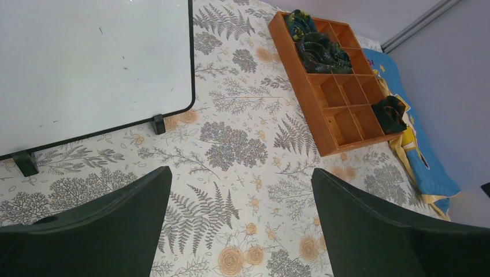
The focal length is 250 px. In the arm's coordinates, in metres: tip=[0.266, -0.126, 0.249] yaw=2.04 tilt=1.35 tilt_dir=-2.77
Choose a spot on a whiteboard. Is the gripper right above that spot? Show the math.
Whiteboard: at (97, 56)
Going straight down, the gripper lands at: (169, 223)
Error right in the image ≈ -0.121 m
Error up in the image ≈ 0.155 m
Image right, in the arm's axes = (cos(yaw), sin(yaw)) = (cos(2.04), sin(2.04)) = (-0.452, 0.892)
Image up, in the arm's axes = (-sin(yaw), cos(yaw)) = (-0.892, -0.452)
Move = error right × image right + error up × image up = -0.121 × (-0.452, 0.892) + 0.155 × (-0.892, -0.452) = (-0.084, -0.178) m
New position = tip + move = (0.266, -0.126) + (-0.084, -0.178) = (0.182, -0.304) m
Distance to move = √((-0.084)² + (-0.178)²) = 0.197 m
Lined up (within 0.02 m)? 0.197 ≥ 0.02, so no
